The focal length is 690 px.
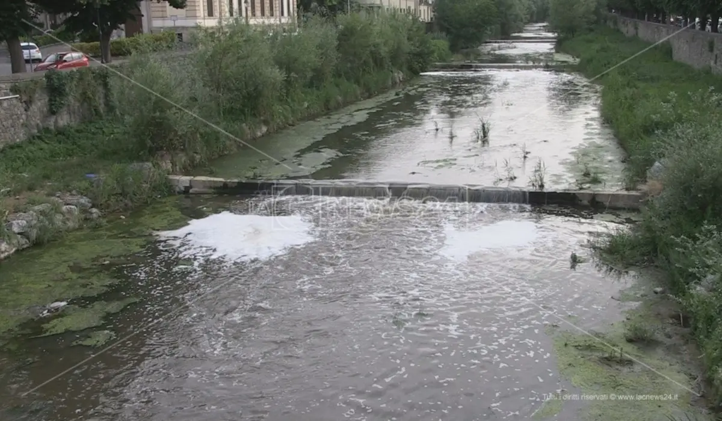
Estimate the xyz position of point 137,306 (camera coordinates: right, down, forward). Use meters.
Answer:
(-3.07, 1.32, 9.47)

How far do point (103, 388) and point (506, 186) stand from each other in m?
9.38

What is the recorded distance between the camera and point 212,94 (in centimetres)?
1897

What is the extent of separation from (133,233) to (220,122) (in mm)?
6883

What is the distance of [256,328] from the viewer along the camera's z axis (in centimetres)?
877

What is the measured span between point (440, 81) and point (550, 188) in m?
23.1

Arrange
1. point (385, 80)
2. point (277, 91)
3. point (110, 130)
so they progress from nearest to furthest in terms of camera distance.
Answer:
point (110, 130)
point (277, 91)
point (385, 80)

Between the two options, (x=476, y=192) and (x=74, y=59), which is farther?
(x=74, y=59)

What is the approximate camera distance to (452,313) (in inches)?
356

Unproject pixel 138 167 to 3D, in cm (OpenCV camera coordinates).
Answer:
(-478, -92, 1483)

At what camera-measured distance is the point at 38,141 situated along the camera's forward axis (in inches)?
617

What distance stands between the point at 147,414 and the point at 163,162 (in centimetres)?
984

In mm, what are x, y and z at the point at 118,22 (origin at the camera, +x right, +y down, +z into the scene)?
(-7775, -6036, 22156)

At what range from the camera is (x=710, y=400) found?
6891mm

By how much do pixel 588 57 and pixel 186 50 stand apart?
25362mm

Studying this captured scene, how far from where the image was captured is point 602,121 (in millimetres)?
21750

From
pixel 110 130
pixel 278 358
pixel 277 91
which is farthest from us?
pixel 277 91

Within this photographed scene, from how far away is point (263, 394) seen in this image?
7332mm

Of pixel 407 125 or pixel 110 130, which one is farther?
pixel 407 125

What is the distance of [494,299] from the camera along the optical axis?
30.9ft

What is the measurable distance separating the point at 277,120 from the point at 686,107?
460 inches

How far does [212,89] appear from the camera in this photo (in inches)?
754

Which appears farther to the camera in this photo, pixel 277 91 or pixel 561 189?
pixel 277 91
